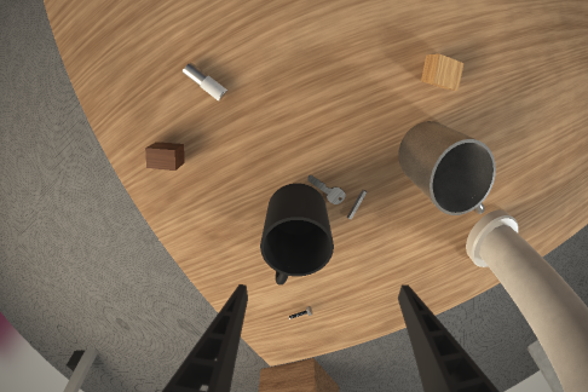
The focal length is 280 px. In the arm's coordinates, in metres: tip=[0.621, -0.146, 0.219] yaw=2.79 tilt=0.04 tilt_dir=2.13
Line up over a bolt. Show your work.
Bolt: pixel (303, 312)
Where the gripper would land: (308, 159)
Error right in the image ≈ -0.002 m
Error up in the image ≈ -0.229 m
Image right, in the arm's axes = (cos(yaw), sin(yaw)) = (cos(2.79), sin(2.79)) = (-0.939, 0.344)
Image up, in the arm's axes = (-sin(yaw), cos(yaw)) = (-0.344, -0.939)
Move = error right × image right + error up × image up = -0.002 × (-0.939, 0.344) + (-0.229) × (-0.344, -0.939) = (0.081, 0.214) m
Target = tip + move = (0.621, -0.146) + (0.081, 0.214) = (0.702, 0.068) m
Distance to move = √(0.081² + 0.214²) = 0.229 m
Lined up to begin with (within 0.02 m)? 0.229 ≥ 0.02, so no
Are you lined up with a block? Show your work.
Block: pixel (165, 156)
Where the gripper would land: (308, 159)
Error right in the image ≈ -0.152 m
Error up in the image ≈ 0.013 m
Image right, in the arm's axes = (cos(yaw), sin(yaw)) = (cos(2.79), sin(2.79)) = (-0.939, 0.344)
Image up, in the arm's axes = (-sin(yaw), cos(yaw)) = (-0.344, -0.939)
Move = error right × image right + error up × image up = -0.152 × (-0.939, 0.344) + 0.013 × (-0.344, -0.939) = (0.138, -0.064) m
Target = tip + move = (0.621, -0.146) + (0.138, -0.064) = (0.759, -0.210) m
Distance to move = √(0.138² + (-0.064)²) = 0.152 m
Lined up (within 0.02 m)? 0.152 ≥ 0.02, so no
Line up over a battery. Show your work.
Battery: pixel (205, 81)
Where the gripper would land: (308, 159)
Error right in the image ≈ -0.105 m
Error up in the image ≈ 0.086 m
Image right, in the arm's axes = (cos(yaw), sin(yaw)) = (cos(2.79), sin(2.79)) = (-0.939, 0.344)
Image up, in the arm's axes = (-sin(yaw), cos(yaw)) = (-0.344, -0.939)
Move = error right × image right + error up × image up = -0.105 × (-0.939, 0.344) + 0.086 × (-0.344, -0.939) = (0.069, -0.117) m
Target = tip + move = (0.621, -0.146) + (0.069, -0.117) = (0.690, -0.263) m
Distance to move = √(0.069² + (-0.117)²) = 0.136 m
Lined up to begin with (within 0.02 m)? 0.136 ≥ 0.02, so no
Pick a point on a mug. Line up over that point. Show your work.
Mug: pixel (297, 237)
Where the gripper would land: (308, 159)
Error right in the image ≈ -0.012 m
Error up in the image ≈ -0.093 m
Image right, in the arm's axes = (cos(yaw), sin(yaw)) = (cos(2.79), sin(2.79)) = (-0.939, 0.344)
Image up, in the arm's axes = (-sin(yaw), cos(yaw)) = (-0.344, -0.939)
Move = error right × image right + error up × image up = -0.012 × (-0.939, 0.344) + (-0.093) × (-0.344, -0.939) = (0.043, 0.083) m
Target = tip + move = (0.621, -0.146) + (0.043, 0.083) = (0.664, -0.063) m
Distance to move = √(0.043² + 0.083²) = 0.093 m
Lined up to begin with (within 0.02 m)? 0.093 ≥ 0.02, so no
